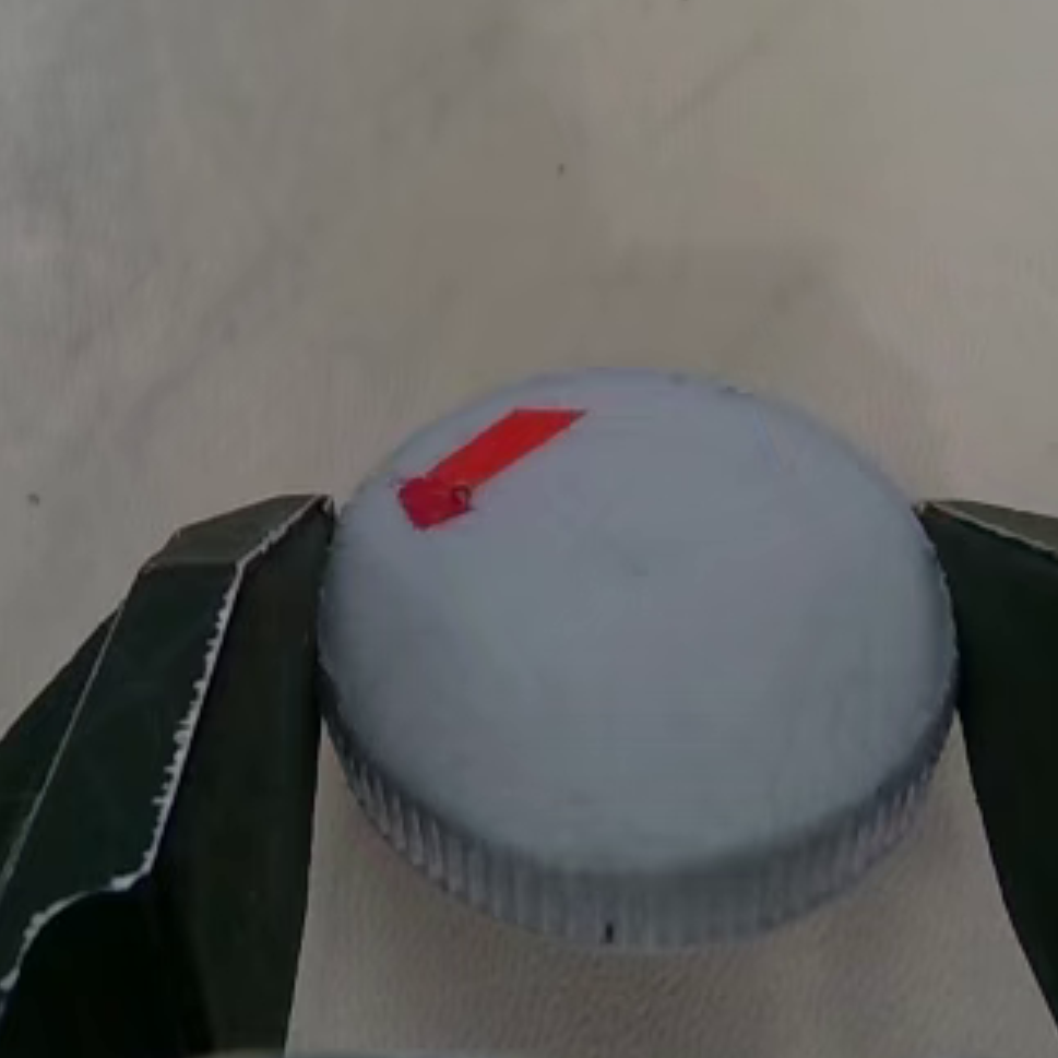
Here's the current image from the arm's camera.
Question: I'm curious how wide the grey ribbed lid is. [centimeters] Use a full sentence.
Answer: The true width of the grey ribbed lid is 4.3 centimetres.

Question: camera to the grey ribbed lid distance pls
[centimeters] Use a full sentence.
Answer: In this image, the depth of the grey ribbed lid is roughly 8.6 centimetres.

